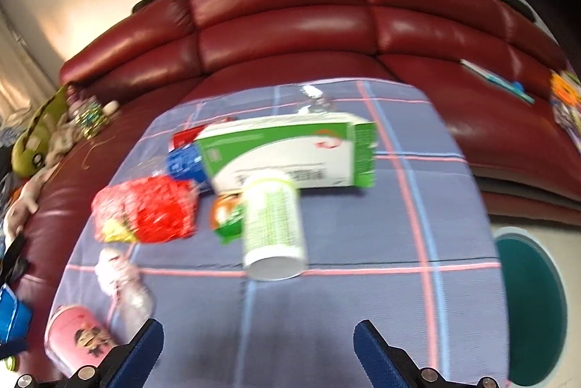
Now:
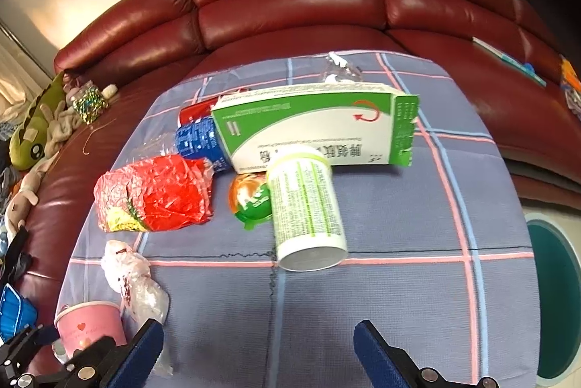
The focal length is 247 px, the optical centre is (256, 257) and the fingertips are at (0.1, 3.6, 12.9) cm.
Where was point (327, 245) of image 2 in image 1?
[285, 255]
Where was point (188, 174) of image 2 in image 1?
[175, 193]
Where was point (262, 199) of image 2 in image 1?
[238, 217]
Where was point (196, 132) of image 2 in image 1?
[185, 156]
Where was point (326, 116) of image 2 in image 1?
[292, 145]
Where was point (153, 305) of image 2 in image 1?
[139, 306]
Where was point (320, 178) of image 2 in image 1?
[286, 199]
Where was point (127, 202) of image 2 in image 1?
[121, 216]
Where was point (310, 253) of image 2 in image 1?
[271, 263]
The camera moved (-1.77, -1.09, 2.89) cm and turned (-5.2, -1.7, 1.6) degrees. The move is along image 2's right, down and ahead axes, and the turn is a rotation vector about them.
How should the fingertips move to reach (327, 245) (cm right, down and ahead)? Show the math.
Same point in image 1: (285, 255)
Lens distortion: small
Without the rotation = (285, 255) rotated by (5.2, 1.7, -1.6) degrees = (292, 232)
Shift in x = 292 - 327 = -35 px
Pixels from centre = 292 - 256 = 36 px
Depth = (focal length × move right - pixels from centre × move ahead) / shift = (247 × (-1.77) - 36 × 2.89) / (-35) = (-437.19 - 104.04) / (-35) = -541.23 / (-35) = 15.5 cm
Right of the camera ≈ 4.6 cm
Down from the camera ≈ -0.8 cm
Offset = (right, down, depth) - fingertips = (4.6, -0.8, 15.5) - (0.1, 3.6, 12.9) = (4.5, -4.4, 2.6) cm
Between the fingers? no
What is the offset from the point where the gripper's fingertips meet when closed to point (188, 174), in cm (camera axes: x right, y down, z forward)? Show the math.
Same point in image 1: (175, 193)
Lens distortion: small
Without the rotation = (175, 193) rotated by (5.2, 1.7, -1.6) degrees = (179, 171)
Shift in x = 179 - 188 = -9 px, too small to triangulate
Depth by eye ≈ 21.5 cm
Right of the camera ≈ -6.4 cm
Down from the camera ≈ -7.7 cm
Offset = (right, down, depth) - fingertips = (-6.4, -7.7, 21.5) - (0.1, 3.6, 12.9) = (-6.5, -11.3, 8.6) cm
Between the fingers? no
